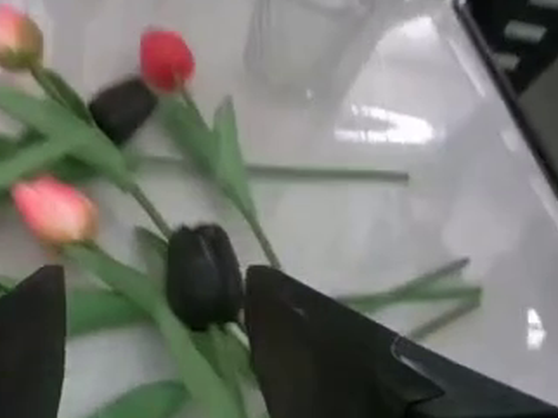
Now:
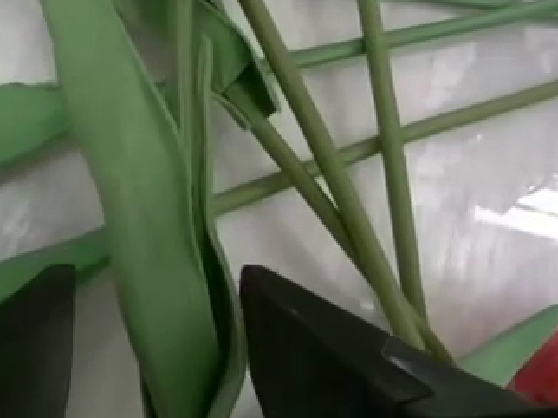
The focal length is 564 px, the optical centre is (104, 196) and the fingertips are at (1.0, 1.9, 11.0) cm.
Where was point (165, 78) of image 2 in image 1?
[218, 371]
